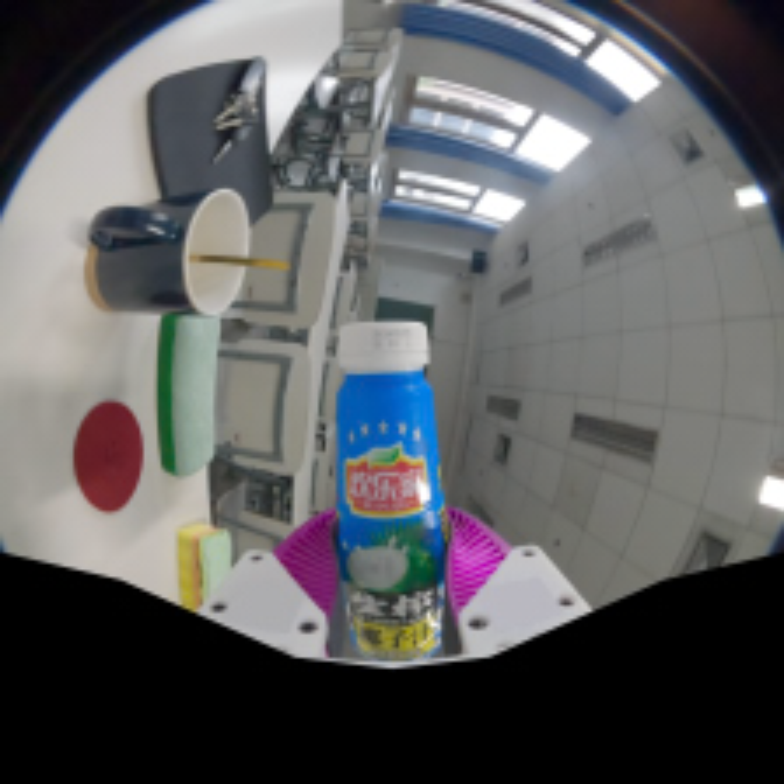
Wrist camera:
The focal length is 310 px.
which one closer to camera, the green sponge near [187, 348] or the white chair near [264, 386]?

green sponge

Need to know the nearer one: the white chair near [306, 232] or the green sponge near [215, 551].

green sponge

